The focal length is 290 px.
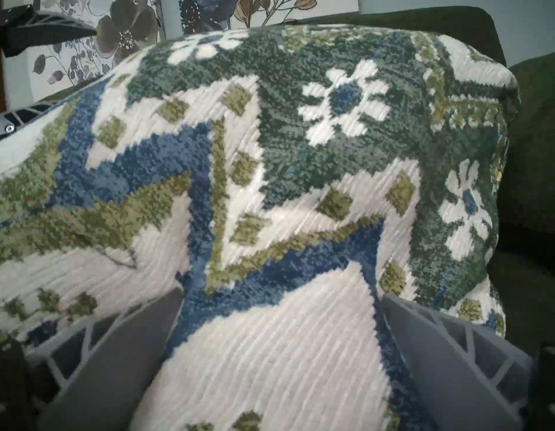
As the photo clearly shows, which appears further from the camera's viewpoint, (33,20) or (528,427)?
(33,20)

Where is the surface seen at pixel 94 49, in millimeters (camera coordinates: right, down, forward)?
(-764, -701, 1082)

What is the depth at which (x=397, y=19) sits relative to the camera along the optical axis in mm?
555

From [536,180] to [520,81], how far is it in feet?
0.579

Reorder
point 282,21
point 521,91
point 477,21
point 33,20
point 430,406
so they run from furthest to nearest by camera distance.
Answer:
point 282,21 → point 477,21 → point 521,91 → point 33,20 → point 430,406

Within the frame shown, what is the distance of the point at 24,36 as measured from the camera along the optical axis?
19.8cm

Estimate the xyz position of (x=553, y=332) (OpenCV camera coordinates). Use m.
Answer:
(0.185, 0.076, 0.151)

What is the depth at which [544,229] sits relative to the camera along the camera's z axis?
0.204 m

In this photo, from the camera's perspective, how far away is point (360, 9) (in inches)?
33.60

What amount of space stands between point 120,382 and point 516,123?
38.2cm

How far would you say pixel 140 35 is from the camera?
1.025 meters

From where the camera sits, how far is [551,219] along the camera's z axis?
19.7cm

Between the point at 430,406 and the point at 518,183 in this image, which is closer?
the point at 430,406

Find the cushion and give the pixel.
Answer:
(273, 189)

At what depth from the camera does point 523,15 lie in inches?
28.25

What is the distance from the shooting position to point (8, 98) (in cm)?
130.8

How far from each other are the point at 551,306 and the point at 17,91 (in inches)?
81.80

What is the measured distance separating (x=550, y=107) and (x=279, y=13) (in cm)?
90.7
